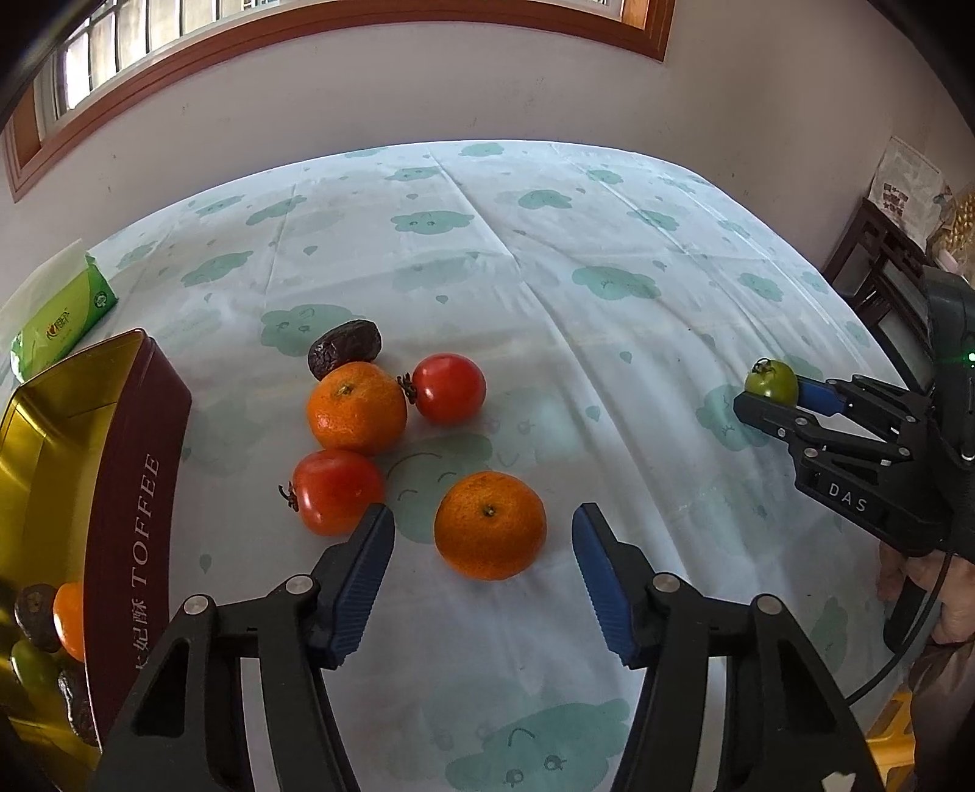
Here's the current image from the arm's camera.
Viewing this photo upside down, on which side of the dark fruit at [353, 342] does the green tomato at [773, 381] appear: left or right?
left
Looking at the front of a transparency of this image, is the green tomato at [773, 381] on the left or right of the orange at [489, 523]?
right
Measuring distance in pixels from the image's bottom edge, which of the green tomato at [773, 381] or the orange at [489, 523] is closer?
the orange
